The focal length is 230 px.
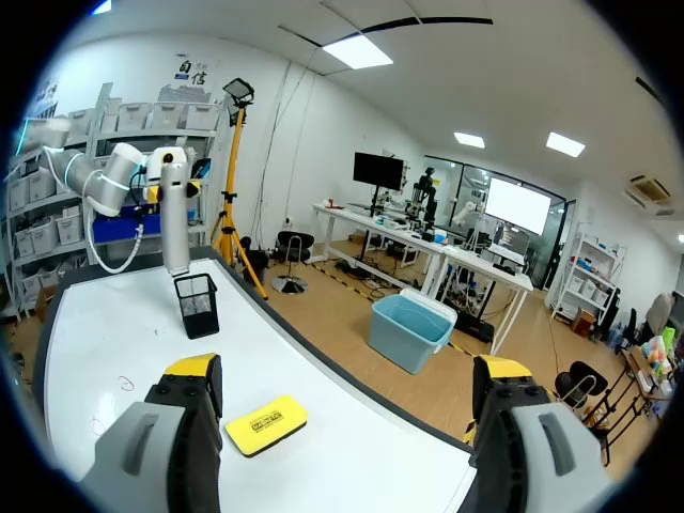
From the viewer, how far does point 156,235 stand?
1352 millimetres

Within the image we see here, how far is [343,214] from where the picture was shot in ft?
7.906

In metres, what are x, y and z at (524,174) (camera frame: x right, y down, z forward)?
(4.101, -2.022, 3.748)

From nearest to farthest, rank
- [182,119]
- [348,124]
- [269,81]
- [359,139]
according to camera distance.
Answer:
[182,119] → [269,81] → [348,124] → [359,139]

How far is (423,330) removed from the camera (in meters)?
1.582

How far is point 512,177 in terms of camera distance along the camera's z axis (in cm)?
398.3

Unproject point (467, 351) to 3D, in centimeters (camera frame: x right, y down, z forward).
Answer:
(104.6, 78.0, 165.7)

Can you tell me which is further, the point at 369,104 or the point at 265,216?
the point at 369,104

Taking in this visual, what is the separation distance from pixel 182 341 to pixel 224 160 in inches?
91.94

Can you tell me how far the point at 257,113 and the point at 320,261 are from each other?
2.074 meters

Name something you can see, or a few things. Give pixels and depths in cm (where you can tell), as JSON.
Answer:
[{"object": "eraser", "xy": [265, 424], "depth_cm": 21.7}, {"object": "probe", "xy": [173, 214], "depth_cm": 27.0}, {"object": "holder", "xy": [198, 305], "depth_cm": 33.2}, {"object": "whiteboard", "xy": [97, 354]}]

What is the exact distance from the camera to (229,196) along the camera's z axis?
1.660 metres

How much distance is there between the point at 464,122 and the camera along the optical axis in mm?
2951

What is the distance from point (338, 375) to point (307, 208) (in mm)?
3047

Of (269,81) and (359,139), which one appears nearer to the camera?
(269,81)

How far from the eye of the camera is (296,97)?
230.9 cm

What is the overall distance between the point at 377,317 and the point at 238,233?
197.4cm

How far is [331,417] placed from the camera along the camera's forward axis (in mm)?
275
